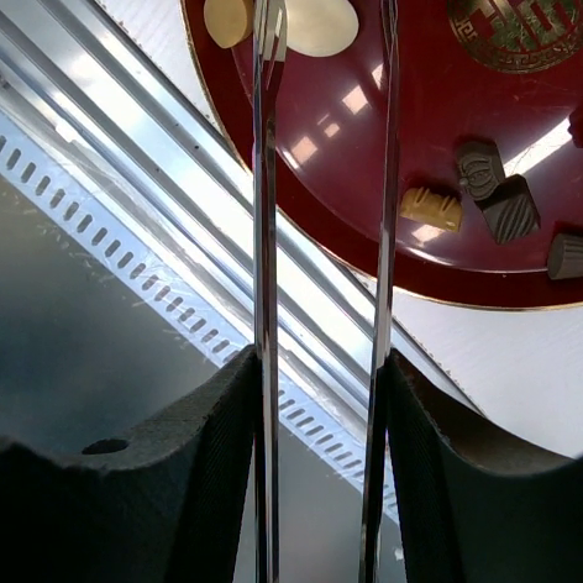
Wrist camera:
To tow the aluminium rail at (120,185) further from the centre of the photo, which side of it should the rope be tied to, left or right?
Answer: left
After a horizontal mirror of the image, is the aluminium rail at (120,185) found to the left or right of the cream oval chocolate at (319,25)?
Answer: right
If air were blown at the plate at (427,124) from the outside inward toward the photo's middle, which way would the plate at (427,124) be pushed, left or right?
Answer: left
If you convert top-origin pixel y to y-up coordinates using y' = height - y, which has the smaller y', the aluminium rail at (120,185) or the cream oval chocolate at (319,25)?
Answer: the aluminium rail
